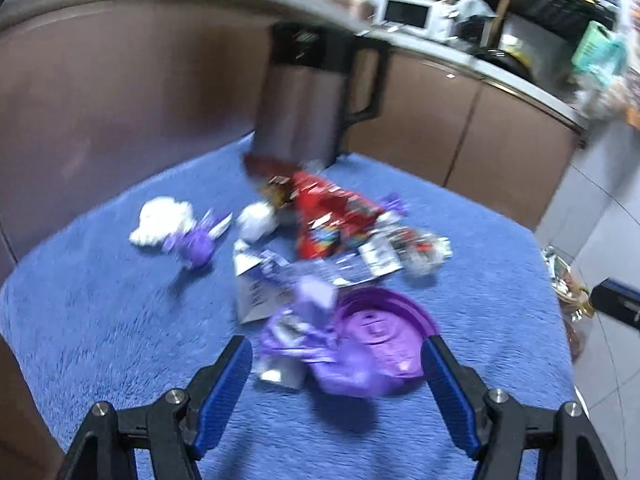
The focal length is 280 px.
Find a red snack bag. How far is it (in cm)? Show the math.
Location: (334, 217)
Endpoints: (298, 215), (382, 210)
Size in pixels = √((382 − 298)² + (215 − 210)²) = 84 px
True size ≈ 7.4 cm
Distance = focal length × true size ÷ size in pixels = 280 × 7.4 ÷ 84 = 24.7 cm
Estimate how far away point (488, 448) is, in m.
0.053
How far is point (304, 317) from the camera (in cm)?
16.4
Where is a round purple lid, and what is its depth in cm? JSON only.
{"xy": [381, 317], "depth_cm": 22.8}
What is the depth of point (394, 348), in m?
0.209
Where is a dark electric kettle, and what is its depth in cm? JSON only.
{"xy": [304, 117], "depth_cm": 38.1}
